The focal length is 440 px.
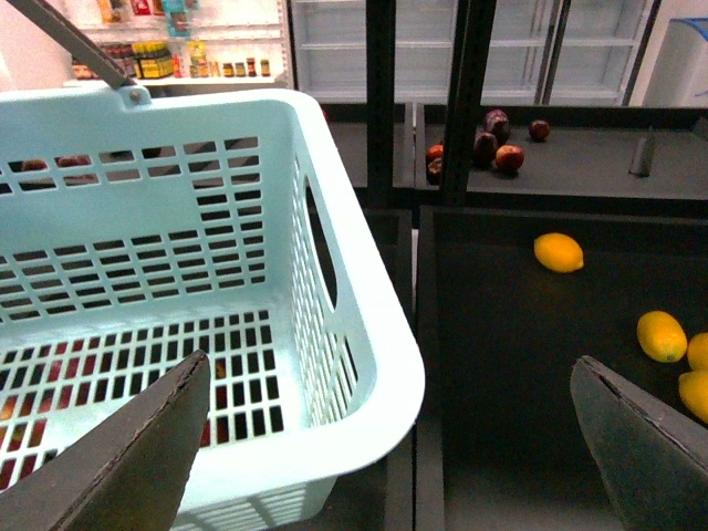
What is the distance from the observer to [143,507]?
0.241 feet

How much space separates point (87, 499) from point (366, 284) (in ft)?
0.475

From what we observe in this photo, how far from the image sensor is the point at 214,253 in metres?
0.378

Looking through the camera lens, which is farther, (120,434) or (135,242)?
(135,242)

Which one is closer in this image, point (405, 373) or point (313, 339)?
point (405, 373)

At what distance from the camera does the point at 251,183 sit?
0.345 metres

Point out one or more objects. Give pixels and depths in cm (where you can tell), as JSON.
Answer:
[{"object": "dark tray", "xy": [499, 365]}, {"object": "small yellow lemon", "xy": [559, 252], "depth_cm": 79.4}]

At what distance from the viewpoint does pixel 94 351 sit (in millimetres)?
383

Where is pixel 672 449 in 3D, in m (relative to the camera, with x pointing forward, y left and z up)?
(0.072, -0.052, -0.029)

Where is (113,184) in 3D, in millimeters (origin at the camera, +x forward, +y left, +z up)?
(323, 178, 64)

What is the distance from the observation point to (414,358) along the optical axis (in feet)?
0.556

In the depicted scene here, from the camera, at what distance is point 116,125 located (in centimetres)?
29.9

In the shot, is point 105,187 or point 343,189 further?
point 105,187

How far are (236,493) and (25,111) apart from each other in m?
0.288

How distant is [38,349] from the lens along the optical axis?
38.2 centimetres

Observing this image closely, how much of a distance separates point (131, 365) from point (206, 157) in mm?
191

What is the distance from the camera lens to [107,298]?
38.3 cm

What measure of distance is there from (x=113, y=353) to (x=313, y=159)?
10.27 inches
